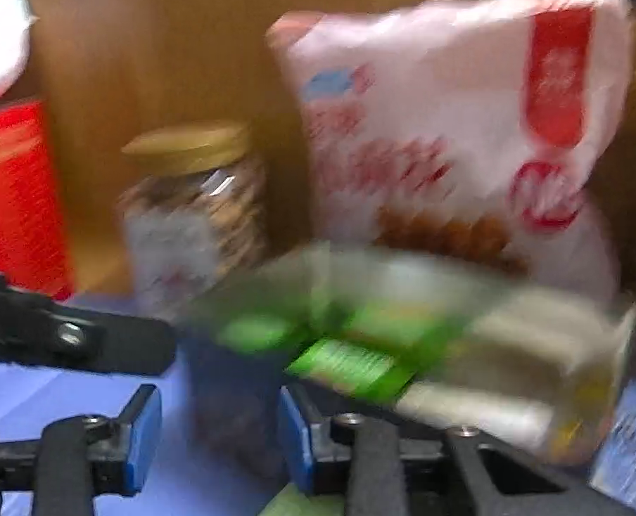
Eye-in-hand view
Checking: how far is the spot at column 160, row 6 from the gold-lidded jar at column 193, row 215? Round it. Tell me briefly.
My estimate is 0.19 m.
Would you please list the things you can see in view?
I can see a gold-lidded jar, a pale pink bag, an open container with green packets, a red object and black gripper parts with blue pads.
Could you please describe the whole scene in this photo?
A blurry view shows black gripper parts with blue pads in front of an open container holding green packets and other items. Behind it are a jar with a gold lid and a large pale pink bag with red markings, with something red at the left edge. The surface below looks blue, and the background is brown.
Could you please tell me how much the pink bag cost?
Sorry, the photo can't show its price.
Say the depth of the gold-lidded jar at column 193, row 215. Round it. Tell me briefly.
Maybe 0.34 m.
